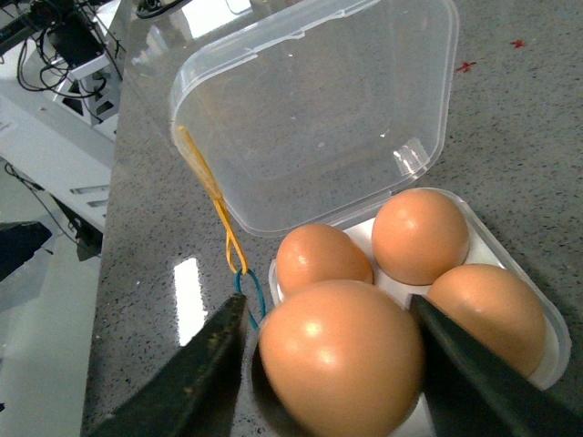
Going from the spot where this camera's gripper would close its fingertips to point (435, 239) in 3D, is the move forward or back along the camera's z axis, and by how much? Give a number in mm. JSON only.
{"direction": "forward", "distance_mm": 45}

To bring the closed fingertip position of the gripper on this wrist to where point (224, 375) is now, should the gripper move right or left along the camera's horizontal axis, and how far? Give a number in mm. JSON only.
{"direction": "left", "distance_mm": 22}

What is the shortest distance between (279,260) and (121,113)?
416 mm

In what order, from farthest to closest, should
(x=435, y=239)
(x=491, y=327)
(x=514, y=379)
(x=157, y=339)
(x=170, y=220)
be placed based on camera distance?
(x=170, y=220) > (x=157, y=339) > (x=435, y=239) > (x=491, y=327) > (x=514, y=379)

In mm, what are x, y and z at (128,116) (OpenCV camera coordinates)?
(-208, -135, 460)

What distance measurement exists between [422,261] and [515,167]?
0.119 meters

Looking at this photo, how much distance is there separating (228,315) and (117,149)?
38.7cm

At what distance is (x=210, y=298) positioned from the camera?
0.232m

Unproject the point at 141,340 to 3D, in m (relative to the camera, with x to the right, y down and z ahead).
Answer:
(-0.095, 0.074, 0.229)

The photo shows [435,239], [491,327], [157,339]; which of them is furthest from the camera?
[157,339]

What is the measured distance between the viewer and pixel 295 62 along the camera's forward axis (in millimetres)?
127

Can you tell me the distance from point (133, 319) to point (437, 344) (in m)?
0.215

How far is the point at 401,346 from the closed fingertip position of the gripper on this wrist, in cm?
2.8

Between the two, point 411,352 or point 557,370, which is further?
point 557,370

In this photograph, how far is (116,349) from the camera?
23.0cm

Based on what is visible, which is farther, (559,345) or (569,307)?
(569,307)

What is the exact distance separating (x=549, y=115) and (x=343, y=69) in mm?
179

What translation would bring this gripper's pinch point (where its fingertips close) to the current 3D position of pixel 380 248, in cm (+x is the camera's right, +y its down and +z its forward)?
(3.1, -1.1, 5.9)

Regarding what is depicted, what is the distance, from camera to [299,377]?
0.076 metres

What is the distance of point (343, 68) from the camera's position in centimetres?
13.7

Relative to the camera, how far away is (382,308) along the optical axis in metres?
0.083

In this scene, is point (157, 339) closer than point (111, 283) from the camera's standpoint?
Yes

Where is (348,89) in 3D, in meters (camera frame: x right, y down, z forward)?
(0.023, -0.054, 0.146)

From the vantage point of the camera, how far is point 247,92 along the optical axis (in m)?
0.132

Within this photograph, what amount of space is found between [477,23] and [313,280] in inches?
12.67

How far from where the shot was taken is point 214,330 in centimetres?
8.0

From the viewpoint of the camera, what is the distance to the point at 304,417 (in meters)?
0.076
